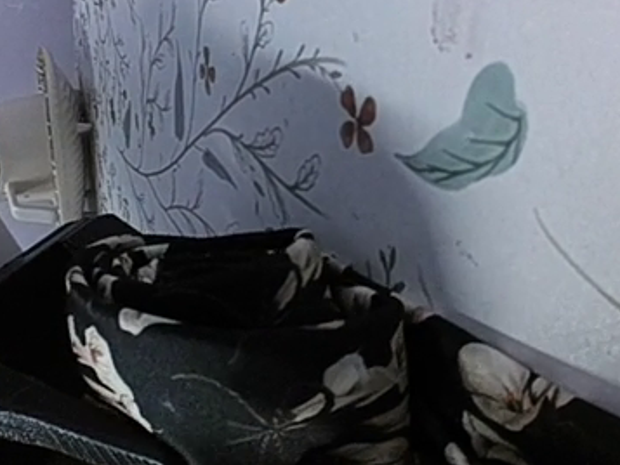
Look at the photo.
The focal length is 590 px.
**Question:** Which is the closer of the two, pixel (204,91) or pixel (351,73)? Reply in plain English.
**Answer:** Looks like pixel (351,73).

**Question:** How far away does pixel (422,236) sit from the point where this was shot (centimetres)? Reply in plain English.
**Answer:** Roughly 9.2 centimetres.

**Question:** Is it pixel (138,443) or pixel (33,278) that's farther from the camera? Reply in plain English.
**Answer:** I think pixel (33,278).

